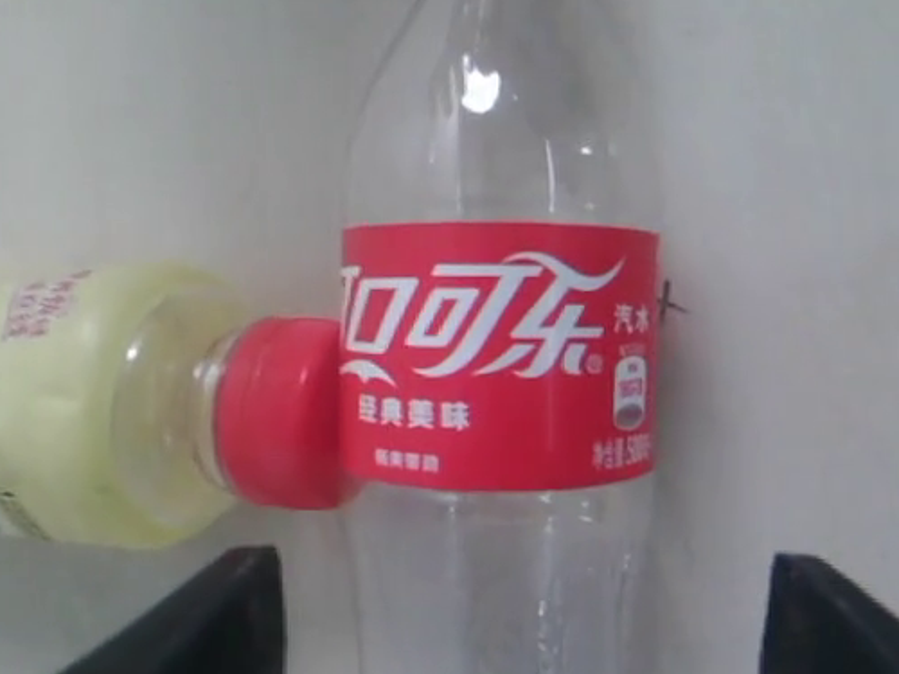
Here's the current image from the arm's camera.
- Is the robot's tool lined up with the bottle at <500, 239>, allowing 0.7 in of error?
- No
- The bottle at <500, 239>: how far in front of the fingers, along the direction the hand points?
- 3.7 cm or so.
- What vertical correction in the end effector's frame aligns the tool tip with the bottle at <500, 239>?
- The gripper should go 4.4 cm up.
